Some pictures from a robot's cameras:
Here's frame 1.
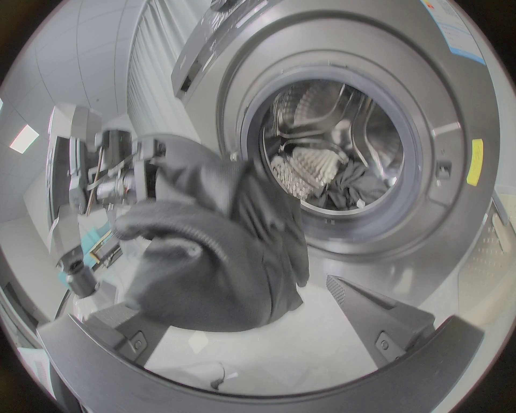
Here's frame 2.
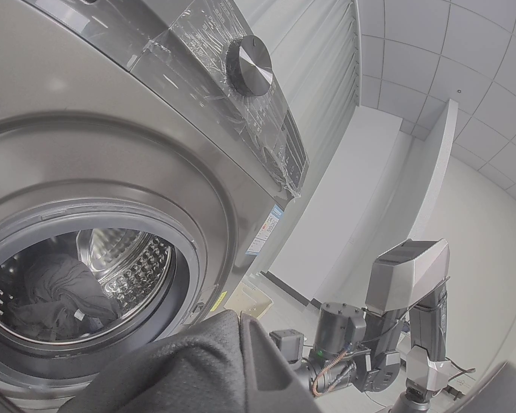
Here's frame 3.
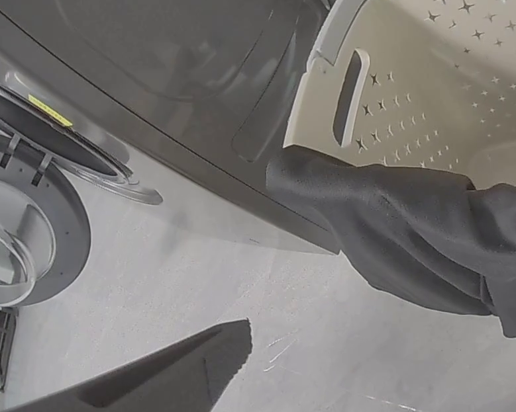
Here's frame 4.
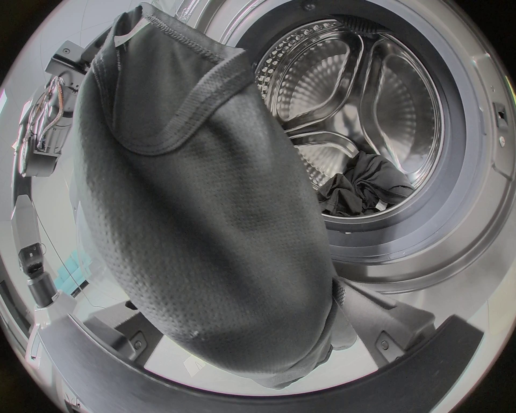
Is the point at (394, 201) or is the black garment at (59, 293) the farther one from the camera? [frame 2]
The point at (394, 201)
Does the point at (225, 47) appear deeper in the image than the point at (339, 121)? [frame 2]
No
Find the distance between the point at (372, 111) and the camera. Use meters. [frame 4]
0.229 meters
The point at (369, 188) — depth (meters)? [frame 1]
0.335 meters
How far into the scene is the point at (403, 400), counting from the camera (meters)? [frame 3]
0.436 meters
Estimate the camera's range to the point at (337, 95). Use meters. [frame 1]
0.307 meters
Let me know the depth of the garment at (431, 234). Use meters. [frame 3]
0.163 meters
